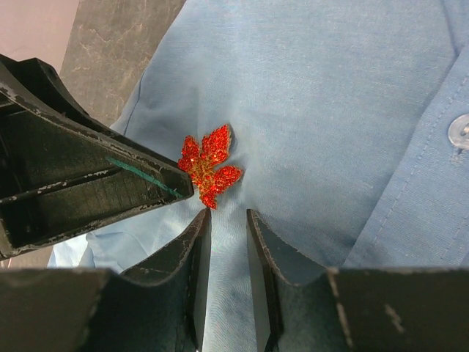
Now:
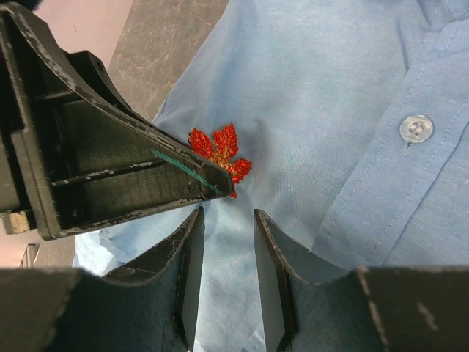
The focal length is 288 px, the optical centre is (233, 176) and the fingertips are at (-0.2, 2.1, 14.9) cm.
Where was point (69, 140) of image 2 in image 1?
[16, 153]
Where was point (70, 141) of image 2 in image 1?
[17, 154]
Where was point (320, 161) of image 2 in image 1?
[336, 171]
